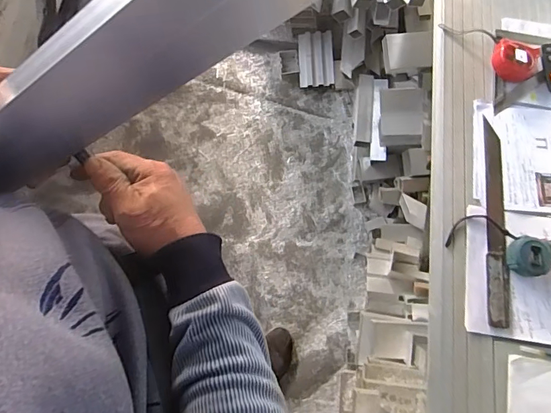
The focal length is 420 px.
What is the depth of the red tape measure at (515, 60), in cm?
83.8
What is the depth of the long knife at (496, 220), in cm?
74.9
